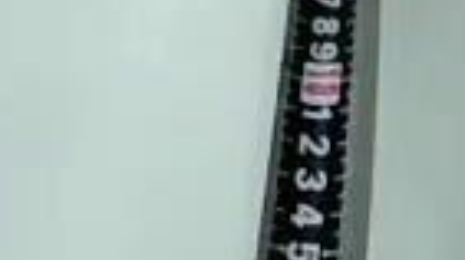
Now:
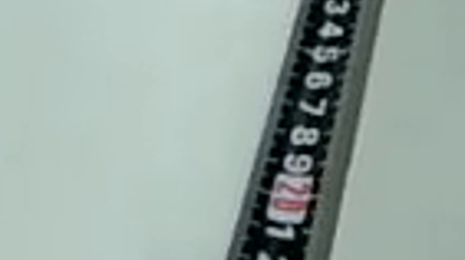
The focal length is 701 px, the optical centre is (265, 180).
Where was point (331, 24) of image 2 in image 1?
[328, 31]
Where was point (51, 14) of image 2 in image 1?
[39, 69]
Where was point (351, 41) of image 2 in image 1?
[352, 45]
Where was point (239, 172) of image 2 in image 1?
[259, 204]
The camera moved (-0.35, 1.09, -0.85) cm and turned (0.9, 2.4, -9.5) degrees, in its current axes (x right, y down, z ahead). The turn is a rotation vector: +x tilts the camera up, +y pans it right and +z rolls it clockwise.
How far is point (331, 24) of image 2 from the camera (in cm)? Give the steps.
Same point in image 1: (328, 31)
Lens distortion: small
Without the rotation = (328, 31) rotated by (-0.9, -2.4, 9.5) degrees = (321, 53)
Shift in y = 53 - 24 = 29 px
Pixels from centre = 53 - 180 = -127 px
Depth = (focal length * move down - pixels from centre * move ahead) / shift = (701 * 1.09 - (-127) * (-0.85)) / 29 = (764.09 - 107.95) / 29 = 656.14 / 29 = 22.6 cm
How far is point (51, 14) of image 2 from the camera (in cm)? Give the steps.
Same point in image 1: (39, 69)
Lens distortion: too large to triangulate
Depth ~ 22.8 cm
